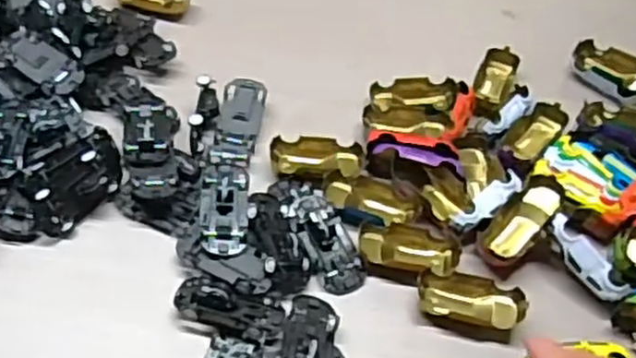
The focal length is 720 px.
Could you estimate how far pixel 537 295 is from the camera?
469 millimetres

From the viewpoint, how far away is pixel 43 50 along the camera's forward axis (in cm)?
50.8

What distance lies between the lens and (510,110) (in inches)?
20.83

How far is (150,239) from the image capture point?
45.5 centimetres

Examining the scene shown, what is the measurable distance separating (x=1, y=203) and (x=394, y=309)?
25.2 cm

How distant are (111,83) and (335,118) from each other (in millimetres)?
166

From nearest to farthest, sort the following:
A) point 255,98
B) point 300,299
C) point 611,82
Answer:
point 300,299, point 255,98, point 611,82

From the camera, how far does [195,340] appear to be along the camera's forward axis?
41.4cm

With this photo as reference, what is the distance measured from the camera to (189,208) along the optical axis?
1.527 ft

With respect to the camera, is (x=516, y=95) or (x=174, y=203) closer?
(x=174, y=203)

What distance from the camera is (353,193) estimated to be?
49.1 centimetres

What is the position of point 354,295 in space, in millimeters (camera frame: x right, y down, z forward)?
(22, 72, 448)

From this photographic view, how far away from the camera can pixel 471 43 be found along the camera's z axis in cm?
59.5

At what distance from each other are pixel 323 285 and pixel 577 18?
36.0cm

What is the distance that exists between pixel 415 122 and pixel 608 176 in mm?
137

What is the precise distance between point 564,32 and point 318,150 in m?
0.26

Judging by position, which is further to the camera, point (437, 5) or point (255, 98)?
point (437, 5)

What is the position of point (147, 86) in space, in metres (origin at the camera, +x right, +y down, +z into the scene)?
(-0.126, -0.068, 0.529)

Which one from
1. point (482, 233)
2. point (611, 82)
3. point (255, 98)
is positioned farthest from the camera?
point (611, 82)

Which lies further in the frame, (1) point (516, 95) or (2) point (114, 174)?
(1) point (516, 95)

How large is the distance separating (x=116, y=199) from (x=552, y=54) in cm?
36.7

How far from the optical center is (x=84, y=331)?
41.4cm

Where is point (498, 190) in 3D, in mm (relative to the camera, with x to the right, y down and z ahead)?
(118, 8, 479)
